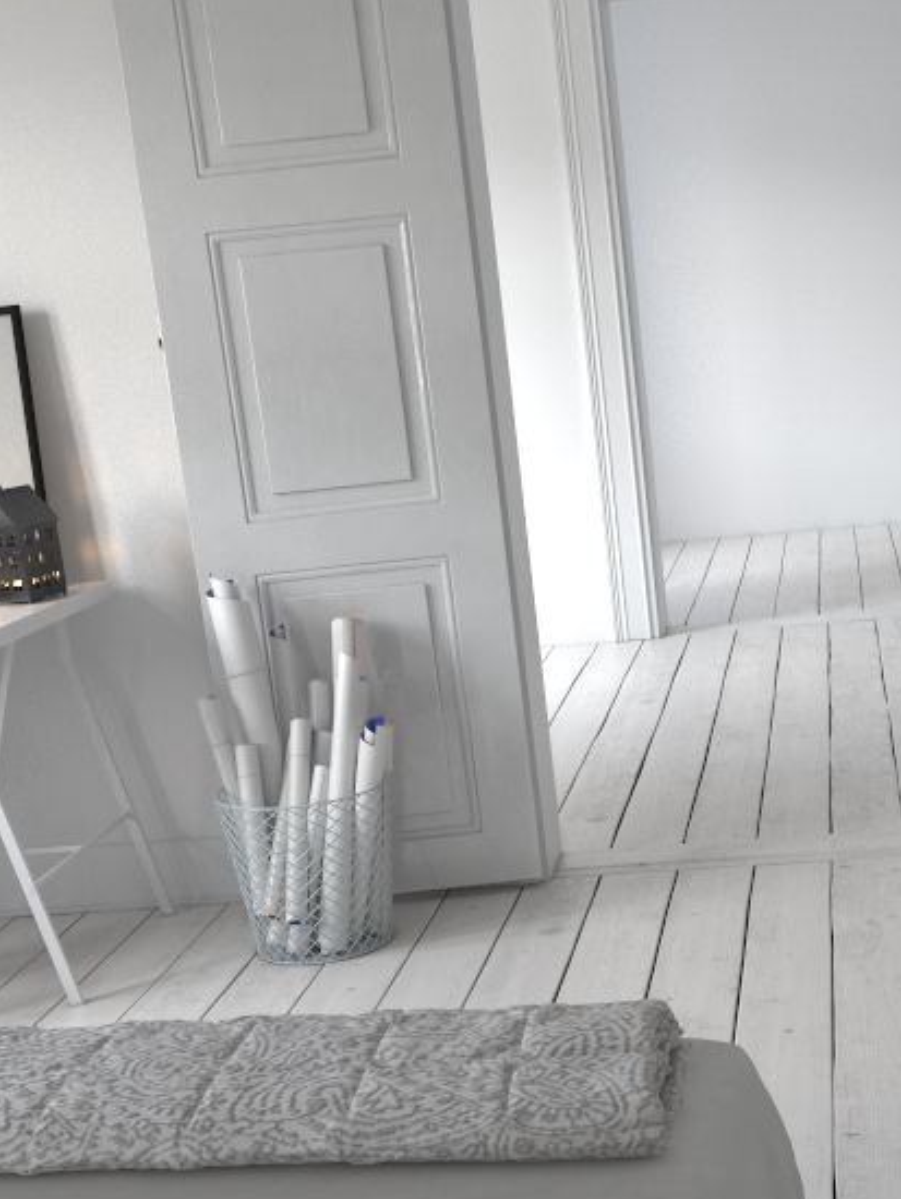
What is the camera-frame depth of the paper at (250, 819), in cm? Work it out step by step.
Edge pixels: (245, 743), (262, 916)
Real size across the line of sight ~ 36.7 cm
Apparent size = sqrt((262 - 245)**2 + (916 - 743)**2) = 174 px
Focal length ~ 1930 px
Distance = focal length * real size / apparent size = 1930 * 36.7 / 174 = 407.1 cm
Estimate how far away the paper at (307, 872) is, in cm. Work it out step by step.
Edge pixels: (313, 766), (296, 957)
Real size across the line of sight ~ 40.4 cm
Apparent size = sqrt((313 - 296)**2 + (957 - 766)**2) = 192 px
Distance = focal length * real size / apparent size = 1930 * 40.4 / 192 = 406.1 cm
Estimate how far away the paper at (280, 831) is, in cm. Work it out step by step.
Edge pixels: (285, 756), (273, 921)
Real size across the line of sight ~ 35.1 cm
Apparent size = sqrt((285 - 273)**2 + (921 - 756)**2) = 165 px
Distance = focal length * real size / apparent size = 1930 * 35.1 / 165 = 410.6 cm
